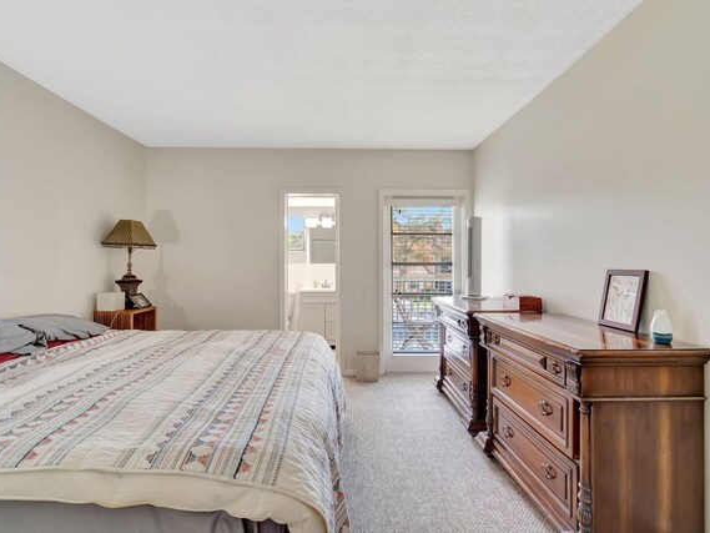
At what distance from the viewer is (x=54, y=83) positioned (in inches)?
103

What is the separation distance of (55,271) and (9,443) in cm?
218

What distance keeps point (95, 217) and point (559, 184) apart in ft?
12.4

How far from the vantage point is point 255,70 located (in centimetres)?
243

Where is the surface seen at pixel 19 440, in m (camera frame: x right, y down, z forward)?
(-1.03, 0.53, 1.12)

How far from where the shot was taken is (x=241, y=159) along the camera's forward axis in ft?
13.3

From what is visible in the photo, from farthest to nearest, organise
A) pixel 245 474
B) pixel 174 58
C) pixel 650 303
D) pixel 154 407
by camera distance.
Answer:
1. pixel 174 58
2. pixel 650 303
3. pixel 154 407
4. pixel 245 474

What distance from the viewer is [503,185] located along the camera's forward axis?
11.1 ft

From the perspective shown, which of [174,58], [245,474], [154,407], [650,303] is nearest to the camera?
[245,474]

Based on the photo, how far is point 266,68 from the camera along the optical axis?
2394 mm

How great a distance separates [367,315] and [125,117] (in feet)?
9.83

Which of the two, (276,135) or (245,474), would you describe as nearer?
(245,474)

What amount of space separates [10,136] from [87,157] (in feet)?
2.53

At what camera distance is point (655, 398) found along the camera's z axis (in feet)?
4.81

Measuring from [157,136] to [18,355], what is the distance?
247 centimetres

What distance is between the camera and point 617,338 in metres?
1.65

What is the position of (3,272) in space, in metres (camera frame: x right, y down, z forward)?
(-2.27, 0.04, 2.36)

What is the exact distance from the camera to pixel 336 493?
4.45 feet

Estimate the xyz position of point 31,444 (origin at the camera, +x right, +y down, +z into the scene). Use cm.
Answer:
(-97, 53, 109)

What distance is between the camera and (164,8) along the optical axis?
5.98ft

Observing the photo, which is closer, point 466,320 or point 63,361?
point 63,361

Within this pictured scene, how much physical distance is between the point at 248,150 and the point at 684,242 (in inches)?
149

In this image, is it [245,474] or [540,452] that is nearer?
[245,474]
